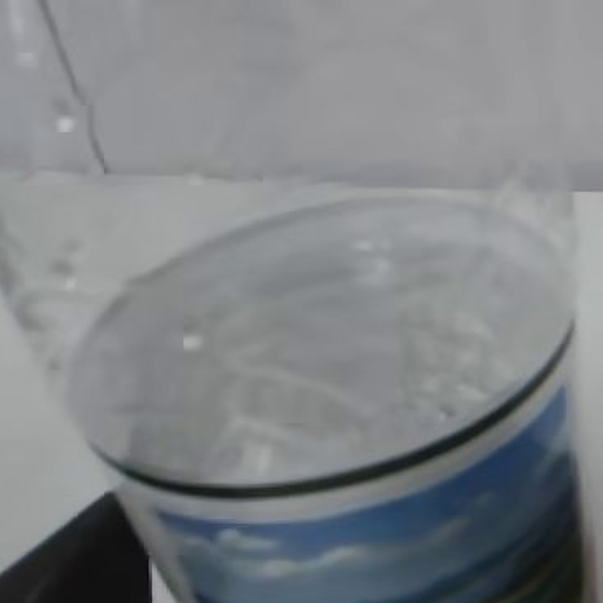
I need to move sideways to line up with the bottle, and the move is 0.003m to the left.
